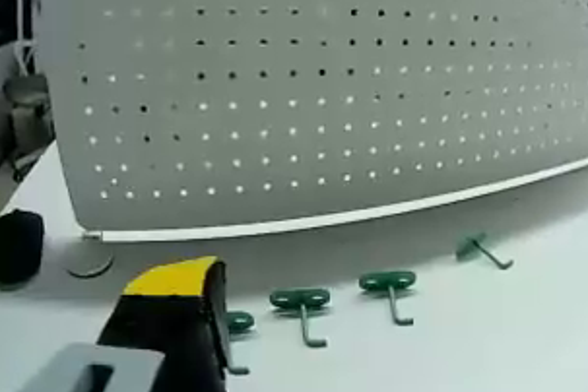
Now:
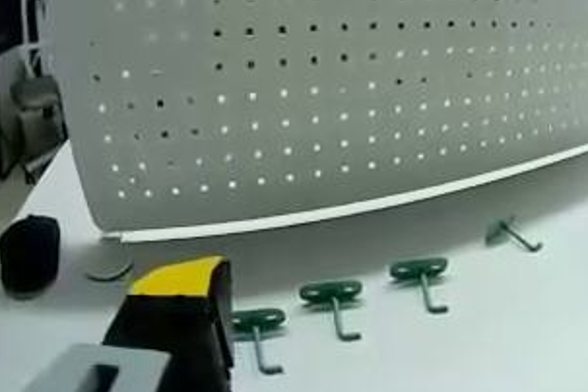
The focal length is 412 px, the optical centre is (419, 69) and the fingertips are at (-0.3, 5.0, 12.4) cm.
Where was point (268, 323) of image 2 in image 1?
[237, 326]
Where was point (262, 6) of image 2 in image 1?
[247, 19]
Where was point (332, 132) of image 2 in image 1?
[310, 144]
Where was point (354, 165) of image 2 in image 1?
[330, 178]
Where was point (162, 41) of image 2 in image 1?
[148, 48]
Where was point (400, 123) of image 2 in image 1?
[377, 138]
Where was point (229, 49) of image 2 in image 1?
[212, 59]
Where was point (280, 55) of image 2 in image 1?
[261, 67]
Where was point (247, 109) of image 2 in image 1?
[228, 118]
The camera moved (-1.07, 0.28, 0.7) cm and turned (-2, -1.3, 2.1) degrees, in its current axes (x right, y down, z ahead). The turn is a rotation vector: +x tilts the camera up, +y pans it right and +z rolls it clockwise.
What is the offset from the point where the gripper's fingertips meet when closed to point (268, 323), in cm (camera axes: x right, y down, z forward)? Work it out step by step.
Match in image 1: (237, 326)
Lens distortion: too large to triangulate
Depth: about 21.9 cm
Right of the camera: about -9.9 cm
Down from the camera: about 16.6 cm
From the fingertips = (right, down, depth) - fingertips = (-9.9, 16.6, 21.9) - (-0.3, 5.0, 12.4) = (-9.6, 11.6, 9.5) cm
Would the fingertips close on that exact spot? no
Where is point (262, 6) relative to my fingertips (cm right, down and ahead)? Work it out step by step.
Match in image 1: (247, 19)
Lens distortion: too large to triangulate
Depth: about 29.5 cm
Right of the camera: about -11.9 cm
Down from the camera: about -4.8 cm
From the fingertips = (right, down, depth) - fingertips = (-11.9, -4.8, 29.5) - (-0.3, 5.0, 12.4) = (-11.6, -9.8, 17.1) cm
Would the fingertips close on that exact spot? no
